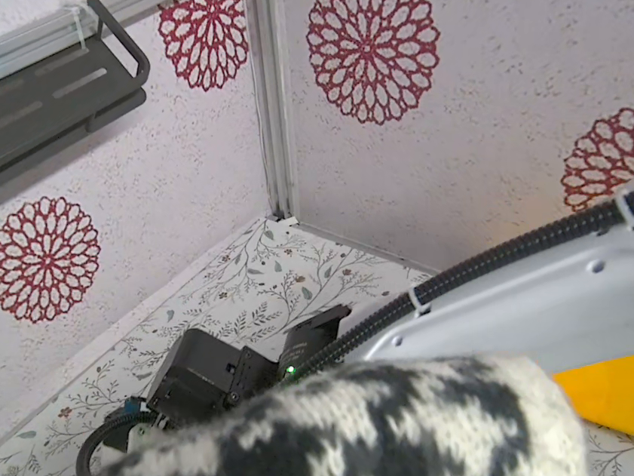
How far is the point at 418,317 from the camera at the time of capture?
0.943ft

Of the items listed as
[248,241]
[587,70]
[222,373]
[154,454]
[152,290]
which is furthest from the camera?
[248,241]

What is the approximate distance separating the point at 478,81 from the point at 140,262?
52.3 centimetres

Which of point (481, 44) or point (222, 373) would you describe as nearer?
point (222, 373)

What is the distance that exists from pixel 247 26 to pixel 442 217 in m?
0.415

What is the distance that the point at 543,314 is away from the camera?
10.13 inches

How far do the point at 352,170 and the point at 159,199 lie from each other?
0.354 m

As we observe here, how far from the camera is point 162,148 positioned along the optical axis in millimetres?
736

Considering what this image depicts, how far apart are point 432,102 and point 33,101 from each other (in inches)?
21.11

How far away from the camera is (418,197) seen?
887 mm

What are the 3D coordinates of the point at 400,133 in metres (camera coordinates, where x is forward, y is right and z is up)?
(0.852, 0.117, 0.146)

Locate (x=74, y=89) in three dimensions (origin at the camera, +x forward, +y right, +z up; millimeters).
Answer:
(551, -275, 155)

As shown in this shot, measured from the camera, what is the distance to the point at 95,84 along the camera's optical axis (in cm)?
56.7

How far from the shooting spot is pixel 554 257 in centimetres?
26.1

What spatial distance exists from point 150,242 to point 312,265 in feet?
0.875

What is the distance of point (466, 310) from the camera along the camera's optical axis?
273mm

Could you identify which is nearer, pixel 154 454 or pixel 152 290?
pixel 154 454

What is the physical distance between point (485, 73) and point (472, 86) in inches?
0.90

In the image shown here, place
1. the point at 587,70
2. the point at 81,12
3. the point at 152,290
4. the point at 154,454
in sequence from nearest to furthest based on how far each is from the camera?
the point at 154,454 → the point at 81,12 → the point at 587,70 → the point at 152,290

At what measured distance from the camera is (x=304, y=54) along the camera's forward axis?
880 millimetres

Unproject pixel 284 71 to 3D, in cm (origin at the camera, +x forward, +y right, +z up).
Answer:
(90.0, -6.6, 25.8)

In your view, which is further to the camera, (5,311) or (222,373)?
(5,311)

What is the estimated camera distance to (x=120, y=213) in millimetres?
702
